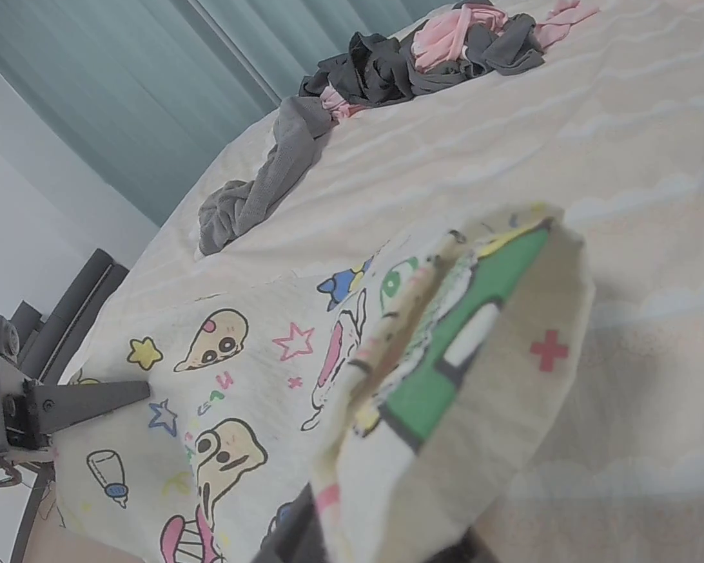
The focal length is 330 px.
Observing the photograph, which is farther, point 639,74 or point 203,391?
point 639,74

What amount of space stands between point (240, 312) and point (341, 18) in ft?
5.04

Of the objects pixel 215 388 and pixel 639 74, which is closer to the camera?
pixel 215 388

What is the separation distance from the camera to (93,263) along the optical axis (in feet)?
6.70

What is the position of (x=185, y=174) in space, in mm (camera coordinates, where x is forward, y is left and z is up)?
(2025, 1105, 698)

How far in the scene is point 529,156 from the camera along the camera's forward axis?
0.23m

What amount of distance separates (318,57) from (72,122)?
1847 mm

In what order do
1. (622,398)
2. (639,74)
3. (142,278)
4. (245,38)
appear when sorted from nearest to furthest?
(622,398), (639,74), (142,278), (245,38)

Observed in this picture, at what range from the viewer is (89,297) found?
78.42 inches

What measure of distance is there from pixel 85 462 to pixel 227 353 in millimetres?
115

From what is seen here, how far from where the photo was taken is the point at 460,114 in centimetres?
33.9

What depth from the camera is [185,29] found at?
1284 millimetres

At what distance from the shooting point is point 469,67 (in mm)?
377

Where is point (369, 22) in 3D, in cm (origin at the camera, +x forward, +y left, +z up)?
(119.9, -6.8, 110.5)

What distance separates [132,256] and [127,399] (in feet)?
8.62

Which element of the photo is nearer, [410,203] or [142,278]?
[410,203]

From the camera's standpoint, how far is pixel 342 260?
0.985ft

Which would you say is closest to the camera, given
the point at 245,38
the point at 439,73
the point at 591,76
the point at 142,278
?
the point at 591,76

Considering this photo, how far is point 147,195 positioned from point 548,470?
108.27 inches

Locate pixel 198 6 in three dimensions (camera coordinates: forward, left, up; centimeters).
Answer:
(119.2, 73.2, 127.4)

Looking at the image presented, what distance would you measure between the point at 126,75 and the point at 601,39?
2.20 m

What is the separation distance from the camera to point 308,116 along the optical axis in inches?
22.67

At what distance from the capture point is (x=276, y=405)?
13.7cm
